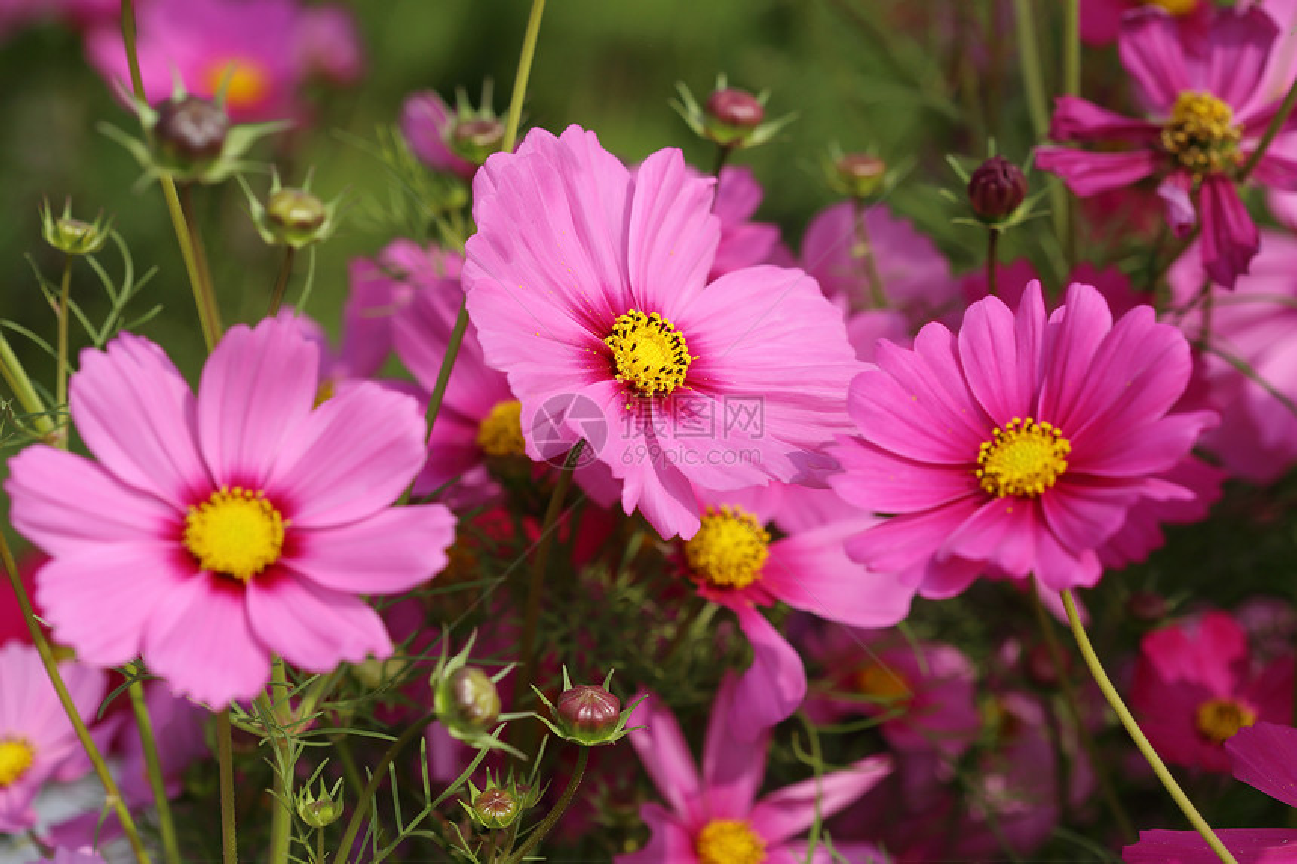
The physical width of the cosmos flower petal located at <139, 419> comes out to two centimetres.
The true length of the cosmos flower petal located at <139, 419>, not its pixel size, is three centimetres.
